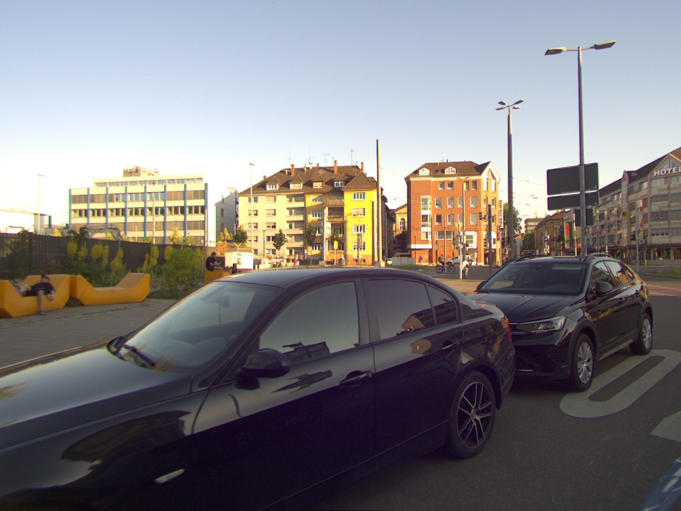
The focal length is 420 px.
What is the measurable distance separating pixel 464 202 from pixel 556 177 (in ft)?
184

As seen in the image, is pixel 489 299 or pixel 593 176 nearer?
pixel 489 299

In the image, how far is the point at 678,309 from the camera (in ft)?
37.5

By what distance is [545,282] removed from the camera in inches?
261

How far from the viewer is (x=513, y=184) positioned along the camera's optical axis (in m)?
36.0

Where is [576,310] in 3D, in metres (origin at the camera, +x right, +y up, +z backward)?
(2.60, -0.58, -4.60)

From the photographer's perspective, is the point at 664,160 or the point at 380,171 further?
the point at 664,160

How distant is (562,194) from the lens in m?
15.7

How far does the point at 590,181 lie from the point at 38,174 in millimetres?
50858

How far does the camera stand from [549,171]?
1591 cm

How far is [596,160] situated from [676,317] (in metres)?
7.06

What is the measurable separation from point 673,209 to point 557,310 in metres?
91.1

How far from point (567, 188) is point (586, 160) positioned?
1107 mm

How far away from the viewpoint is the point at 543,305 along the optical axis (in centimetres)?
475

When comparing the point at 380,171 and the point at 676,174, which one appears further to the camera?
the point at 676,174

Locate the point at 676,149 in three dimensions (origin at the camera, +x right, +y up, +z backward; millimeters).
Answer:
(61267, 18560, -75277)

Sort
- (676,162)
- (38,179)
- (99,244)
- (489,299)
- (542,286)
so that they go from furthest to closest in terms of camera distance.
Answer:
1. (676,162)
2. (38,179)
3. (99,244)
4. (542,286)
5. (489,299)

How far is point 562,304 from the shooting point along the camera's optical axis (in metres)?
4.65

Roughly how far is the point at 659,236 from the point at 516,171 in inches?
2344

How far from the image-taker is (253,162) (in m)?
39.8

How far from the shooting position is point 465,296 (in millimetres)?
3976

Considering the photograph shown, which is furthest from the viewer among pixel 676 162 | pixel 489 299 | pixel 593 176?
pixel 676 162

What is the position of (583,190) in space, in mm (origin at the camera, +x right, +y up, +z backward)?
(8751, 2269, -14964)
